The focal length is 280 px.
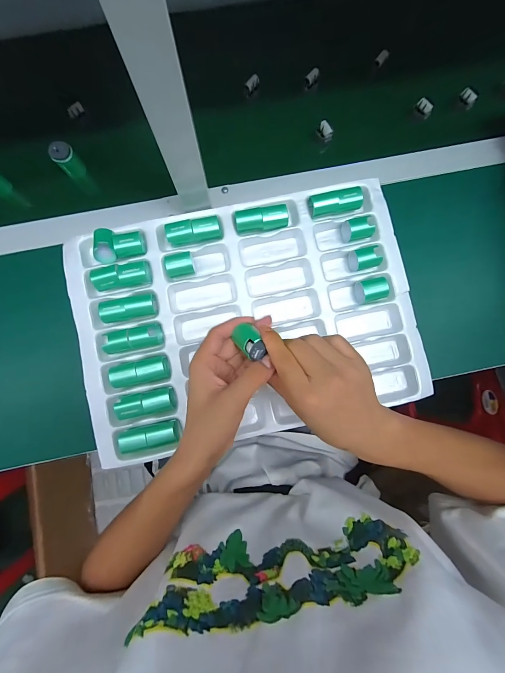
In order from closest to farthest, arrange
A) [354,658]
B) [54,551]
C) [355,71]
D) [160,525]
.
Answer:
1. [354,658]
2. [160,525]
3. [355,71]
4. [54,551]

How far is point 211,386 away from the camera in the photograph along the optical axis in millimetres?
276

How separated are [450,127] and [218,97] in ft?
1.190

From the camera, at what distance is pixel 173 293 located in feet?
1.302

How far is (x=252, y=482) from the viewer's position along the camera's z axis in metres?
0.426

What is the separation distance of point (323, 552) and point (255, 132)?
1.861ft

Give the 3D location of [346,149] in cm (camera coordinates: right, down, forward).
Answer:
(15.6, -31.2, 47.3)

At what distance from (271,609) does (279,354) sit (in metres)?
0.205

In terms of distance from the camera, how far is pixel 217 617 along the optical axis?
224 millimetres

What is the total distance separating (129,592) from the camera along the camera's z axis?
0.296 m

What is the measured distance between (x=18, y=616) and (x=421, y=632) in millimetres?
351

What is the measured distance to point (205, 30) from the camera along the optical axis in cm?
37.9

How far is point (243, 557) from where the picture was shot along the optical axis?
11.17 inches

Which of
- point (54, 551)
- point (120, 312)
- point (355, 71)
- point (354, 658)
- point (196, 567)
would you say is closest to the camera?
point (354, 658)

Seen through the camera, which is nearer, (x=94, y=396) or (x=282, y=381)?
(x=282, y=381)

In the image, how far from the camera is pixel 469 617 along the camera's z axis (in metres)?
0.199

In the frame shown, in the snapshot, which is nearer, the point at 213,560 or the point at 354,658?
the point at 354,658

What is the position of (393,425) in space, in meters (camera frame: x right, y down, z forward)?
(0.137, 0.086, 0.276)

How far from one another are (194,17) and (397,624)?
659 millimetres

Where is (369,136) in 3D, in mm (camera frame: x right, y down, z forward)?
(192, -328, 468)

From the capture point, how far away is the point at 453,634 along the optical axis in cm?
18.7

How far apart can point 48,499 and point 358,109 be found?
1081 millimetres

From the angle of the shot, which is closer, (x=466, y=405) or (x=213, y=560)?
(x=213, y=560)
